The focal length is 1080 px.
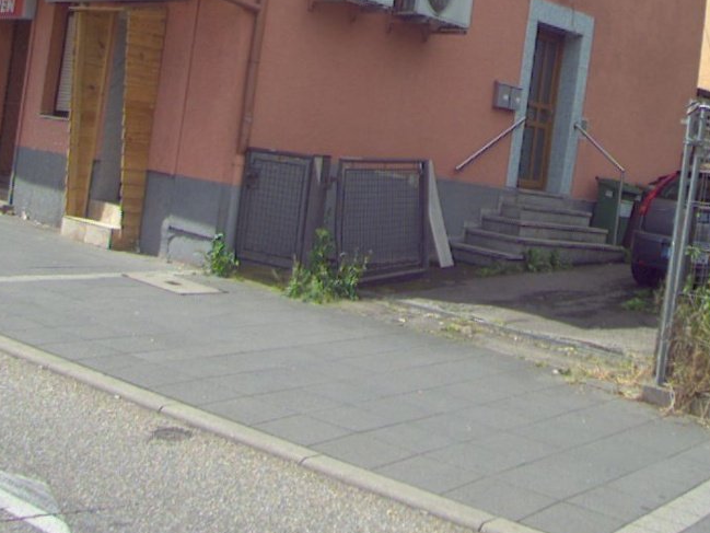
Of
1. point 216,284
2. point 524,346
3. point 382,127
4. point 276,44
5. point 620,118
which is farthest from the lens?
point 620,118

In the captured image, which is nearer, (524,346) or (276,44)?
(524,346)

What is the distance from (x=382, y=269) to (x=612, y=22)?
598cm

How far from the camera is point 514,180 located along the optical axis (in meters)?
13.6

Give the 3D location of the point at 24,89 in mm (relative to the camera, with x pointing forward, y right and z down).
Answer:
(13619, -4123, -2140)

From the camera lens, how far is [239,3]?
10.3m

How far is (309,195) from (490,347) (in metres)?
2.55

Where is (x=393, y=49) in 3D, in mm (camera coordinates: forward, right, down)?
(11864, 425, -2322)

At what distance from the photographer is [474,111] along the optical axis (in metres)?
12.9

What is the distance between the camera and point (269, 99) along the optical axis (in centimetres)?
1085

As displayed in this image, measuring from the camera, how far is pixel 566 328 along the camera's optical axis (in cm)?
958

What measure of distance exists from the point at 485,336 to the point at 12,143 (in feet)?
28.3

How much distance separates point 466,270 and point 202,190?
3.24 metres

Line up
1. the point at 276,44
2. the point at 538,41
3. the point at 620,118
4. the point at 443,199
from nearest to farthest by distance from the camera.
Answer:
1. the point at 276,44
2. the point at 443,199
3. the point at 538,41
4. the point at 620,118

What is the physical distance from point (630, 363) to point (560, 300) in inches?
124

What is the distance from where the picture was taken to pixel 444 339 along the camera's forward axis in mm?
8620

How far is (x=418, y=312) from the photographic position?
31.6 ft

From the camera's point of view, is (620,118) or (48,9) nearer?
(48,9)

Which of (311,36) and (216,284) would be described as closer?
(216,284)

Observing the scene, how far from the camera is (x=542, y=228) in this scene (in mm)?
13128

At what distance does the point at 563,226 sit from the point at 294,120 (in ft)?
14.5

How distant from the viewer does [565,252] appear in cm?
1305

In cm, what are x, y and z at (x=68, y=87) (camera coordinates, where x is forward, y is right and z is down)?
(1331, -351, -212)
